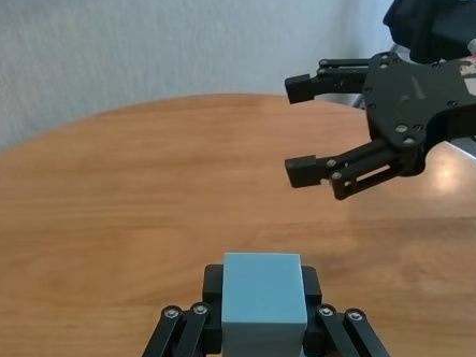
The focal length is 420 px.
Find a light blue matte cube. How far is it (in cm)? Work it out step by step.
Position in the image: (263, 297)
Edges: (222, 306), (305, 306)
Size in the image = 305 - 222 = 83 px
Real size ≈ 2.8 cm
Distance = focal length · real size / size in the image = 420 · 2.8 / 83 = 14.2 cm
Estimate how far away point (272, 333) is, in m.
0.14
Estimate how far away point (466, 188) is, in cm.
36.3
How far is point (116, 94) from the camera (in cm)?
60.8
